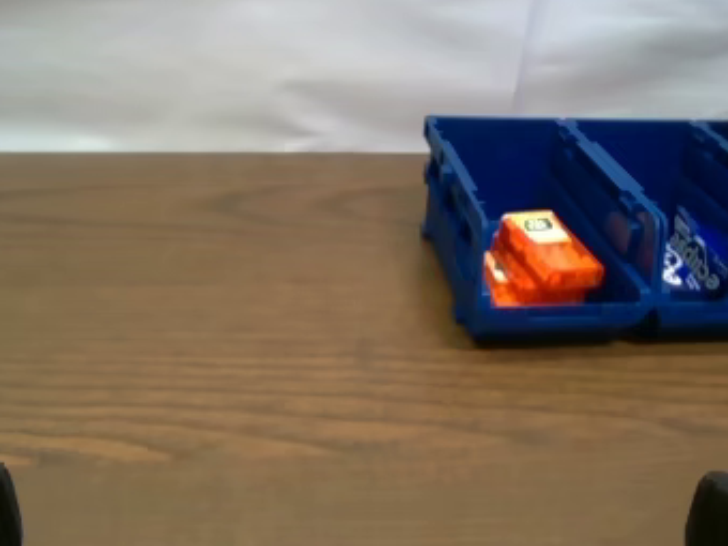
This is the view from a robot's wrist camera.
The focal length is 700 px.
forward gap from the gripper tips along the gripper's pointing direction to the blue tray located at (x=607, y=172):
32.4 cm
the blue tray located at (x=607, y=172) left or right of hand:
Right
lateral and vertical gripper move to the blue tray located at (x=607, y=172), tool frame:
Right by 13.6 cm and down by 6.3 cm
